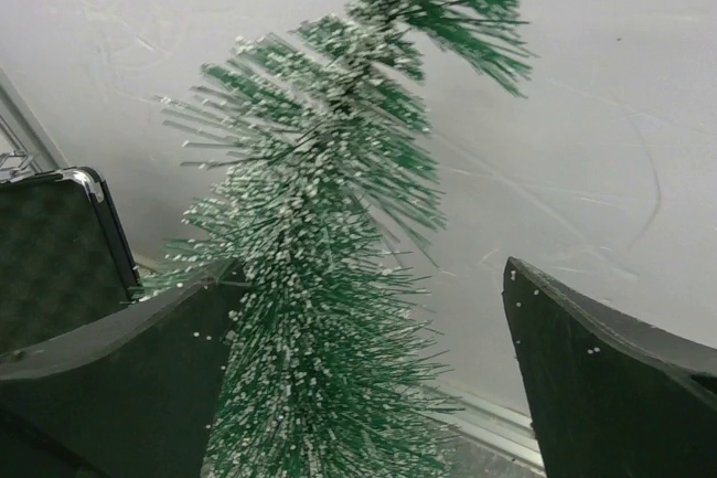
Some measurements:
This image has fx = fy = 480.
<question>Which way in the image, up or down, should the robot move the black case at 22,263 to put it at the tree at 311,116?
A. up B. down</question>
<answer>A. up</answer>
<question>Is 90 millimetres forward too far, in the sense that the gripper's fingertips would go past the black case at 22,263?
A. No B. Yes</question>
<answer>A. No</answer>
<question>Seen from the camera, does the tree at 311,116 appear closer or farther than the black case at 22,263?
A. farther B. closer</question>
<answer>B. closer</answer>
